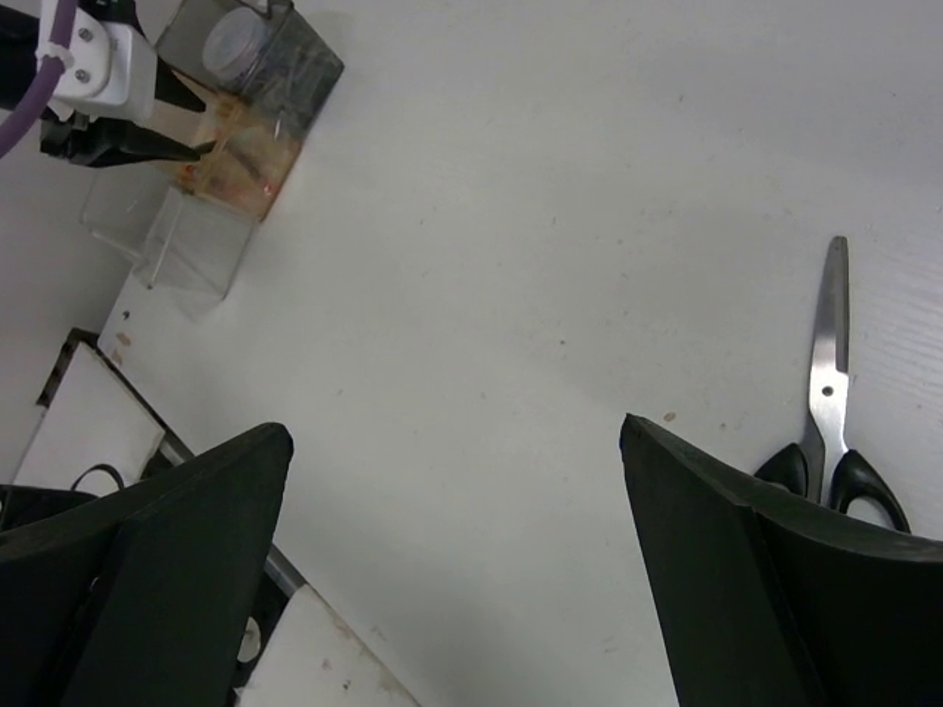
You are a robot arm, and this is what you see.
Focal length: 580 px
Is the scissors at 797,467 within a radius of 100 mm around the gripper fingertips? Answer: nope
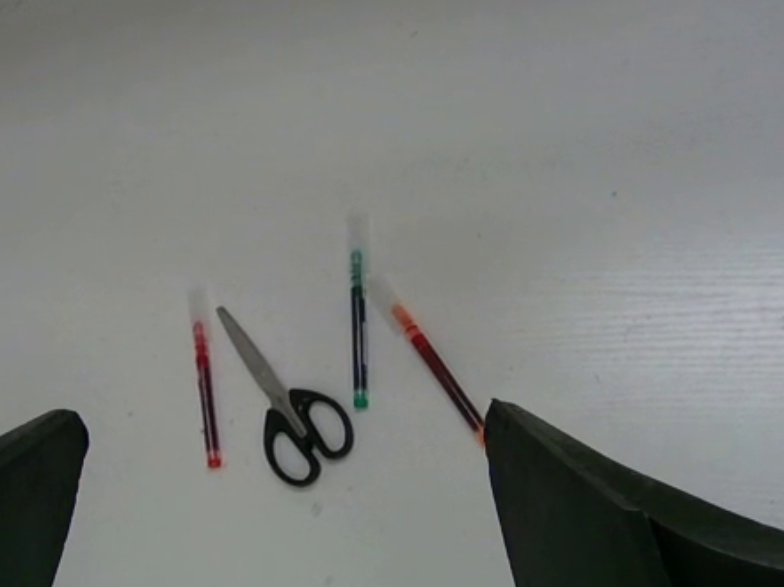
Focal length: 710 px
Is the scissors at 290,418 within a radius of 700 mm around the gripper fingertips? Answer: yep
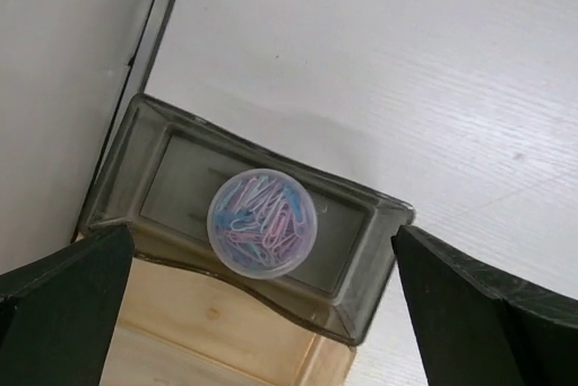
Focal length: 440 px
Is the grey container at 170,160 within a radius of 100 mm around the gripper fingertips? Answer: nope
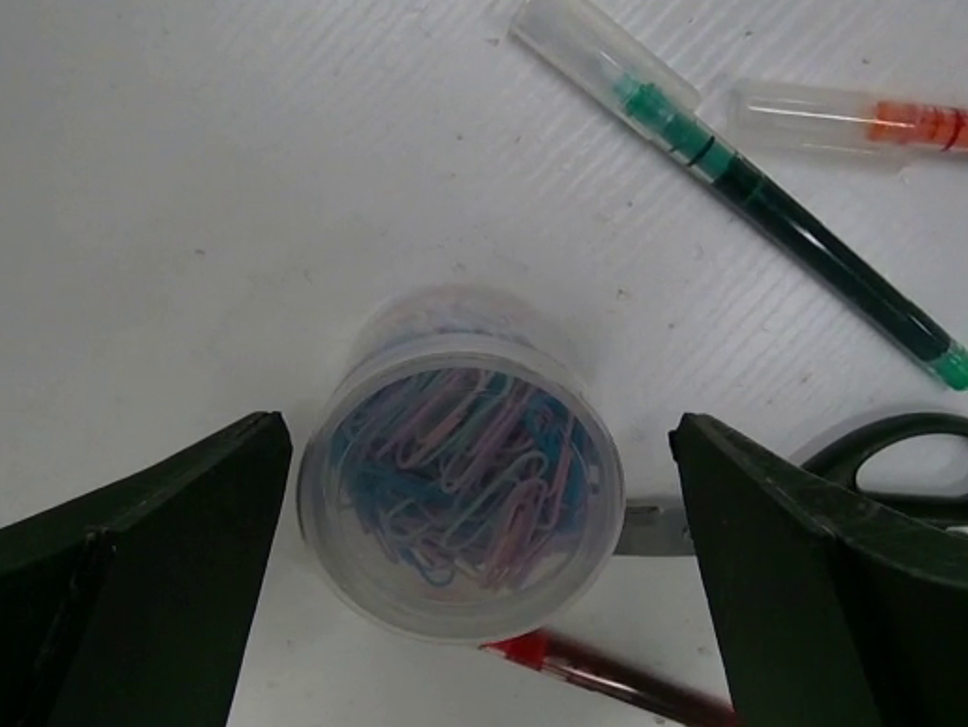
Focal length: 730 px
Is the pen at 561,25 within a radius of 200 mm around the gripper fingertips? Answer: yep
